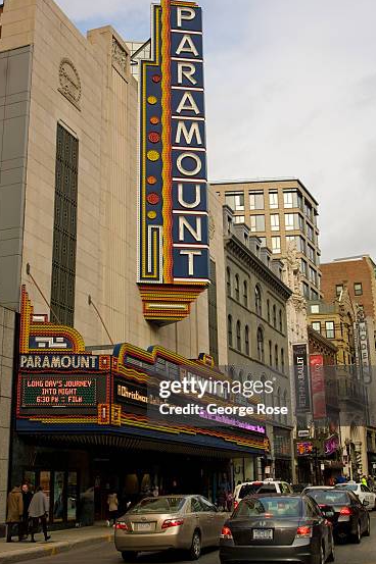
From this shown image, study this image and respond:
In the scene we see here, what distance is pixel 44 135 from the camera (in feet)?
94.3

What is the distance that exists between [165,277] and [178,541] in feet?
64.4

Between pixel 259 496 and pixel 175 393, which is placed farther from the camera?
pixel 175 393

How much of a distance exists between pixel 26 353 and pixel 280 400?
3769 cm

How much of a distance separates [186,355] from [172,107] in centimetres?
1373

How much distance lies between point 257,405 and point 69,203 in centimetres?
2403

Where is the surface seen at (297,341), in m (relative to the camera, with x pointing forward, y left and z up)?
(66.14, -10.34, -5.58)

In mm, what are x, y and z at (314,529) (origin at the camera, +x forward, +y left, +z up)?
(11813, -2130, -4190)

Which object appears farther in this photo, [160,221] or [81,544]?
[160,221]

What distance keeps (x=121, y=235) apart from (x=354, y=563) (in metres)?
22.2

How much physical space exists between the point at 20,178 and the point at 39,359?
7114 millimetres

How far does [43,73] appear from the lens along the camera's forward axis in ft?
95.8

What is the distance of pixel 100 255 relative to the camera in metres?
31.8

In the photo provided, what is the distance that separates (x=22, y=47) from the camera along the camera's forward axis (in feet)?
94.5

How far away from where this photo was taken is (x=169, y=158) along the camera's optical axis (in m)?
34.7

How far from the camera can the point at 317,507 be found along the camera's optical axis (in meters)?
13.5

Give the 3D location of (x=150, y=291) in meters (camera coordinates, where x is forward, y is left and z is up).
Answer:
(34.30, 1.81, -0.45)

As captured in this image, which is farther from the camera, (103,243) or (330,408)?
(330,408)

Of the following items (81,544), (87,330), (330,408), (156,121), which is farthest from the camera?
(330,408)

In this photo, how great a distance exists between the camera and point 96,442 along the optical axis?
26.3 metres

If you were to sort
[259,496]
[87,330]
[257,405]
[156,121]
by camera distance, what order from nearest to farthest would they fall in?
[259,496]
[87,330]
[156,121]
[257,405]

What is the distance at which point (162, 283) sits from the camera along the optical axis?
33.8 metres

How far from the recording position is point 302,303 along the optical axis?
67681 millimetres
